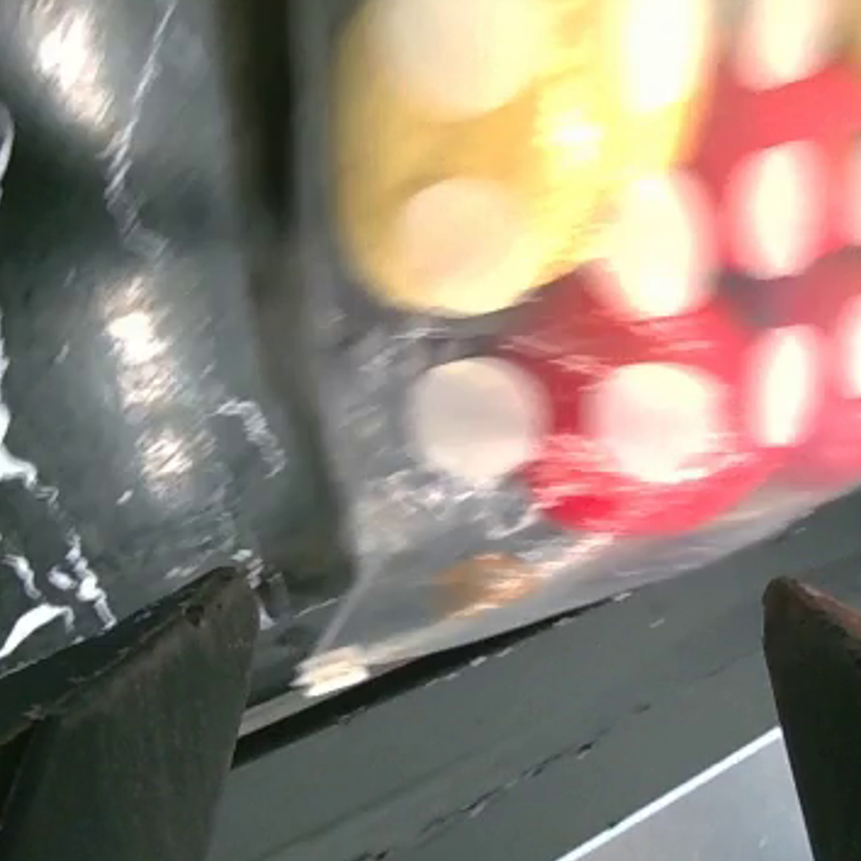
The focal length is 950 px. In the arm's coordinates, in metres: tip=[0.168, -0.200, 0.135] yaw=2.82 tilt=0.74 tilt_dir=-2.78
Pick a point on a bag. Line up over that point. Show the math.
Bag: pixel (670, 280)
Going straight down, the gripper lands at: (247, 379)
Error right in the image ≈ 0.067 m
Error up in the image ≈ 0.032 m
Image right, in the arm's axes = (cos(yaw), sin(yaw)) = (cos(2.82), sin(2.82)) = (-0.949, 0.316)
Image up, in the arm's axes = (-sin(yaw), cos(yaw)) = (-0.316, -0.949)
Move = error right × image right + error up × image up = 0.067 × (-0.949, 0.316) + 0.032 × (-0.316, -0.949) = (-0.074, -0.009) m
Target = tip + move = (0.168, -0.200) + (-0.074, -0.009) = (0.094, -0.209) m
Distance to move = √((-0.074)² + (-0.009)²) = 0.075 m
Lined up already (within 0.02 m)? 0.075 ≥ 0.02, so no
